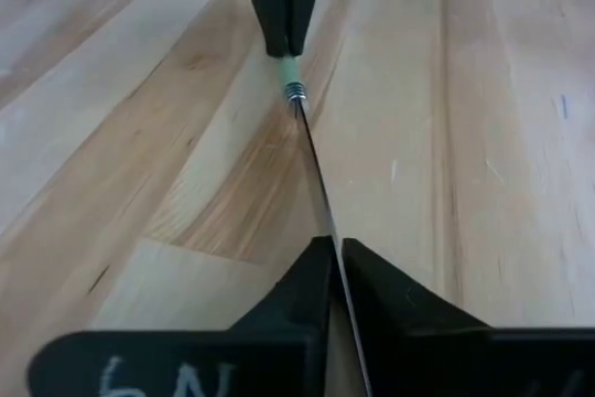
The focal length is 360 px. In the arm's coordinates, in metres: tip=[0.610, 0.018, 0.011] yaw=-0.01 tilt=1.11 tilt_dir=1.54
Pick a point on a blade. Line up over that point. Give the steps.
Blade: pixel (322, 205)
Where the gripper would land: (341, 257)
Error right in the image ≈ -0.005 m
Error up in the image ≈ 0.018 m
Image right, in the arm's axes = (cos(yaw), sin(yaw)) = (cos(-0.01), sin(-0.01)) = (1.000, -0.010)
Image up, in the arm's axes = (-sin(yaw), cos(yaw)) = (0.010, 1.000)
Move = error right * image right + error up * image up = -0.005 * (1.000, -0.010) + 0.018 * (0.010, 1.000) = (-0.005, 0.018) m
Target = tip + move = (0.610, 0.018) + (-0.005, 0.018) = (0.605, 0.036) m
Distance to move = sqrt((-0.005)^2 + 0.018^2) = 0.019 m
Lined up to begin with (within 0.02 m)? 0.019 < 0.02, so yes
